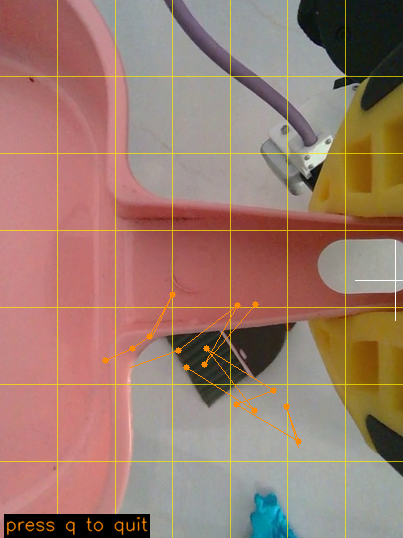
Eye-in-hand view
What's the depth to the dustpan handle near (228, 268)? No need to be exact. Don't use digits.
seventy-one millimetres
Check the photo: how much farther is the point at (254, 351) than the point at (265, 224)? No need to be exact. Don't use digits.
two hundred forty-eight millimetres
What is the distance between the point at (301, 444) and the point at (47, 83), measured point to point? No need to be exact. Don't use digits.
three hundred twelve millimetres
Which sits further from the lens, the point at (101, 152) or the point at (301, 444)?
the point at (301, 444)
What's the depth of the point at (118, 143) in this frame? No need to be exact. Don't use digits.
sixty-two millimetres
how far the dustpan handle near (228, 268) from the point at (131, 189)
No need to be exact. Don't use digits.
twenty-five millimetres
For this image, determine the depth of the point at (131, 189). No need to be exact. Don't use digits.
sixty-two millimetres
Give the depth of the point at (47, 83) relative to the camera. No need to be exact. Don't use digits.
ninety-three millimetres
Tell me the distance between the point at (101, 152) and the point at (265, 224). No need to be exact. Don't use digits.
fifty-two millimetres
